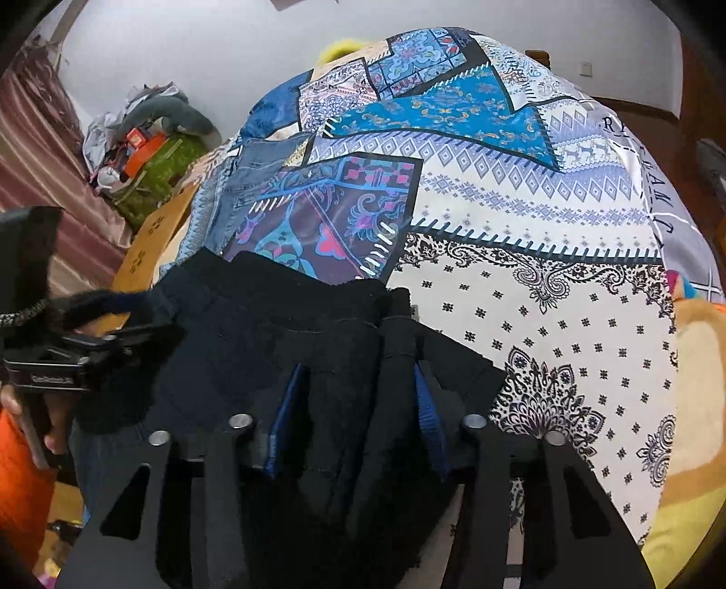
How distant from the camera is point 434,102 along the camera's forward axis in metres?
0.260

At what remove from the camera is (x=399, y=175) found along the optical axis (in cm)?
22.5

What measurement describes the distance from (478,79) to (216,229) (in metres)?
0.499

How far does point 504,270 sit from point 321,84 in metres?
0.580

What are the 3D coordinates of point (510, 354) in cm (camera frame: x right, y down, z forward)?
(8.7, 3.0, 13.7)

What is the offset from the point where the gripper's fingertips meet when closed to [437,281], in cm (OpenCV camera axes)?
(5.3, -5.0, 4.9)

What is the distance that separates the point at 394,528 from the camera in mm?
83

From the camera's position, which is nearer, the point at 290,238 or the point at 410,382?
the point at 410,382

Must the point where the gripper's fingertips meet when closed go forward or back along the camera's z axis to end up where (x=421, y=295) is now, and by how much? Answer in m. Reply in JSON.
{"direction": "forward", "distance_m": 0.041}

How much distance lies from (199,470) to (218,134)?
1.835 meters

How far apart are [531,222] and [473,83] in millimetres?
296

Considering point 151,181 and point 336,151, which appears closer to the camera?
point 336,151

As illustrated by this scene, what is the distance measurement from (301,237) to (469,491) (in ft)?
0.731

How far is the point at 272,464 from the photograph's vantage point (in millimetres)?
64

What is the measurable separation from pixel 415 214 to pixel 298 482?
0.200 metres

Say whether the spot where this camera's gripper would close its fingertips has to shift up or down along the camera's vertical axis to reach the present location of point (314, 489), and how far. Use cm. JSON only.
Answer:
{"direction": "down", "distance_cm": 3.0}

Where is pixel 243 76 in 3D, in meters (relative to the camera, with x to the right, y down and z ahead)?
(-0.578, -1.169, 1.023)

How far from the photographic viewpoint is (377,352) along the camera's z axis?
121 mm

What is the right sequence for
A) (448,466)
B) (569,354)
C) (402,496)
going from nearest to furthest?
(448,466) → (402,496) → (569,354)

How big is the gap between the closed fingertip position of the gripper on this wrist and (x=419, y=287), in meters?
0.077

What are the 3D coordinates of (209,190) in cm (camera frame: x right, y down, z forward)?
(-30.5, -23.4, 50.2)

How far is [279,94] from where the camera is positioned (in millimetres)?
525

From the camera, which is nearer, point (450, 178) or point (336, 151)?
point (450, 178)

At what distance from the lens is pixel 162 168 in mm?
1098

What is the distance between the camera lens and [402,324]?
132 millimetres

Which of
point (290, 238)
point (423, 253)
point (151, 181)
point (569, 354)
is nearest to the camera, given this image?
point (569, 354)

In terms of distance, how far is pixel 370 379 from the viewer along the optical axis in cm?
11.2
